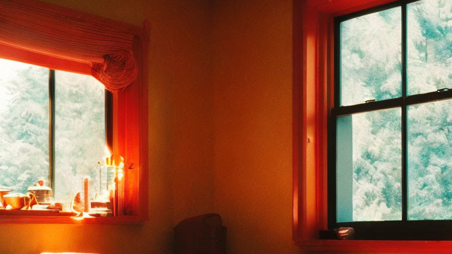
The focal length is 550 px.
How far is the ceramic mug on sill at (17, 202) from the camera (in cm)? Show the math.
Endpoints: (3, 199), (34, 199)
Real span ≈ 16.5 cm
Span in pixels = 34 - 3 = 31 px
Depth = focal length × real span / span in pixels = 550 × 16.5 / 31 = 292.7 cm
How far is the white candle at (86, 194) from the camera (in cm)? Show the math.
Endpoints: (86, 177), (86, 212)
Real span ≈ 20.7 cm
Span in pixels = 212 - 177 = 35 px
Depth = focal length × real span / span in pixels = 550 × 20.7 / 35 = 325.3 cm
